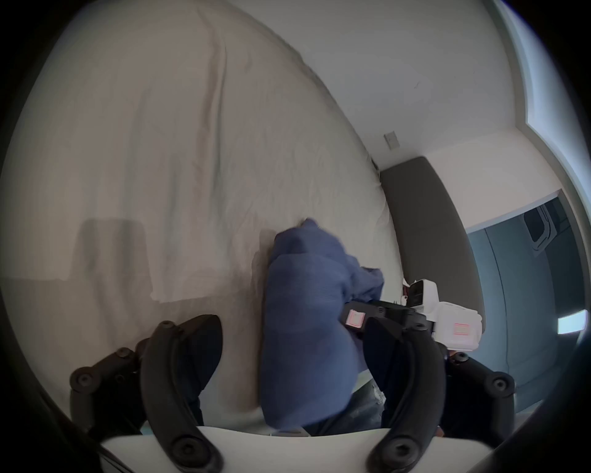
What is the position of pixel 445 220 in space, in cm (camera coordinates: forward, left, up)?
(90.6, -101.5, 11.8)

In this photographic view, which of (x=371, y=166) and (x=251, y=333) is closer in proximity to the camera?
(x=251, y=333)

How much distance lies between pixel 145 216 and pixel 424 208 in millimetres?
1427

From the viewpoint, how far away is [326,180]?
0.979ft

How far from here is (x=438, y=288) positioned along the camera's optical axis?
30.85 inches

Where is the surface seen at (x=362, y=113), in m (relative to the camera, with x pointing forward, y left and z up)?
(1.068, -0.514, 0.949)

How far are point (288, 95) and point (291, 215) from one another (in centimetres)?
30.5

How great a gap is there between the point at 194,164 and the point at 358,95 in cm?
138.7

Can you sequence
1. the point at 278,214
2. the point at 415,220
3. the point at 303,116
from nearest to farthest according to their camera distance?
1. the point at 278,214
2. the point at 303,116
3. the point at 415,220

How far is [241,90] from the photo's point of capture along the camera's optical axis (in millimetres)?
175

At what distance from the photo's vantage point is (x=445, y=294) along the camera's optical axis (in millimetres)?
738

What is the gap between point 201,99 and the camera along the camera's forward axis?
0.12 m

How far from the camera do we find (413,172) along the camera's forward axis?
48.04 inches

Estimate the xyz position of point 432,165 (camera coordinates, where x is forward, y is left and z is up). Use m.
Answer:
(1.160, -1.216, 0.634)

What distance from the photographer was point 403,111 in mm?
966

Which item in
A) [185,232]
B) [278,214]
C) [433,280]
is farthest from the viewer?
[433,280]

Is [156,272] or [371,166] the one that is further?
[371,166]

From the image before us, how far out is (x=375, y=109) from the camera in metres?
1.01

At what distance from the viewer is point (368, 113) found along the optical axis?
105.4 cm

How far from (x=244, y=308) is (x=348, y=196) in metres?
0.34

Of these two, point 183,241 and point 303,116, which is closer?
point 183,241

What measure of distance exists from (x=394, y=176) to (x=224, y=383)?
168.3 centimetres

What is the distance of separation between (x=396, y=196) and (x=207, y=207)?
1472 mm
